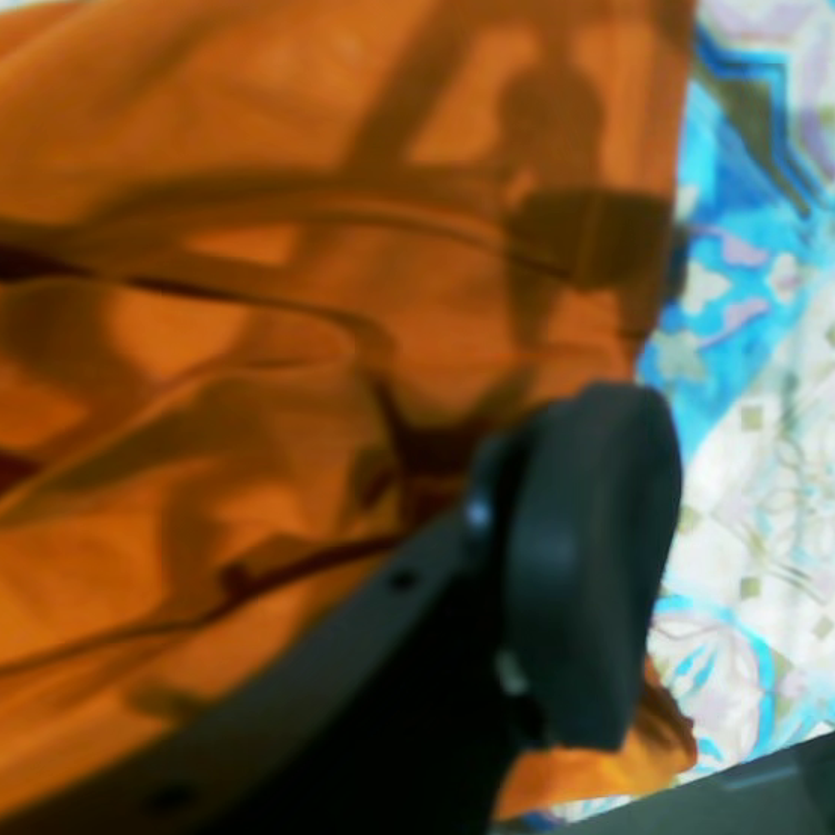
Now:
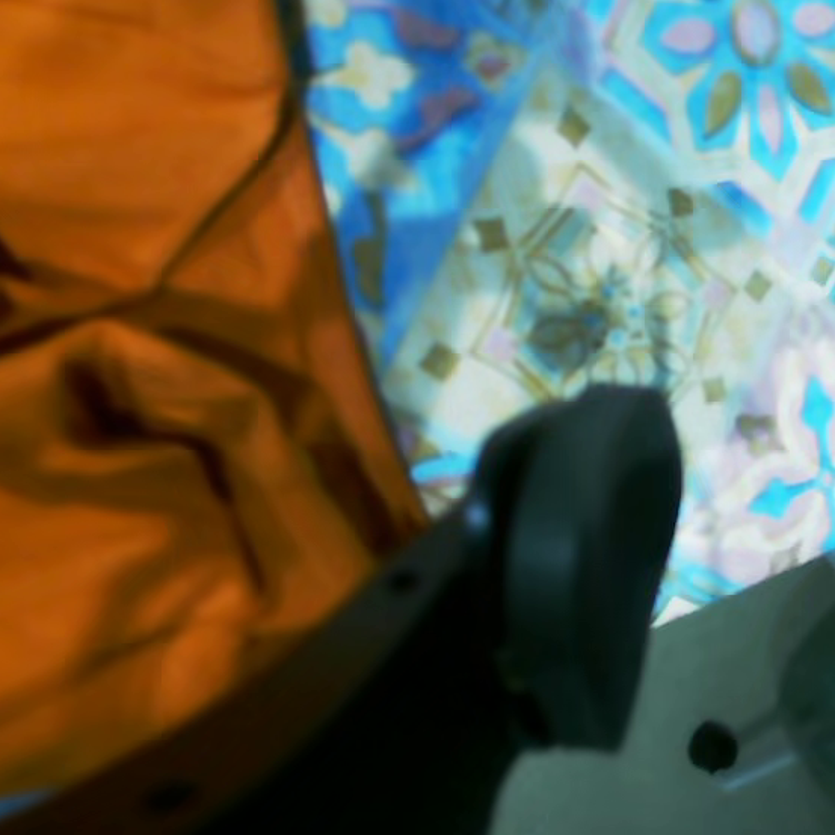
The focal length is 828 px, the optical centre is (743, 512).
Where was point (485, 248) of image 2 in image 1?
[744, 429]
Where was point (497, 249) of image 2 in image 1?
[753, 430]
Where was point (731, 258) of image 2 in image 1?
out of view
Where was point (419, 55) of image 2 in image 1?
[733, 271]
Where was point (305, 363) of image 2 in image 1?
hidden
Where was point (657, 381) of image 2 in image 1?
out of view
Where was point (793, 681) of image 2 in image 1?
hidden
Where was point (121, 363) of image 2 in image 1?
hidden
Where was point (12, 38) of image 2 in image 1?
[439, 256]
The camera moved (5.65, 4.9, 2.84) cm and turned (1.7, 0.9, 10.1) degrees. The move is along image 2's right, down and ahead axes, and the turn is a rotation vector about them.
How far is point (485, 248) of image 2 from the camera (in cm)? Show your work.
Same point in image 1: (744, 429)
Lens distortion: small
Without the rotation = (744, 429) rotated by (-1.7, -0.9, -10.1) degrees = (719, 456)
Shift in x = 719 - 485 = 234 px
Pixels from centre = 719 - 743 = -24 px
Depth = (focal length * move right - pixels from centre * move ahead) / shift = (828 * 5.65 - (-24) * 2.84) / 234 = (4678.2 - (-68.16)) / 234 = 4746.36 / 234 = 20.3 cm
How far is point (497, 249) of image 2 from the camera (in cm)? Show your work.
Same point in image 1: (753, 430)
Lens distortion: small
Without the rotation = (753, 430) rotated by (-1.7, -0.9, -10.1) degrees = (728, 455)
Shift in x = 728 - 497 = 231 px
Pixels from centre = 728 - 743 = -15 px
Depth = (focal length * move right - pixels from centre * move ahead) / shift = (828 * 5.65 - (-15) * 2.84) / 231 = (4678.2 - (-42.6)) / 231 = 4720.8 / 231 = 20.4 cm
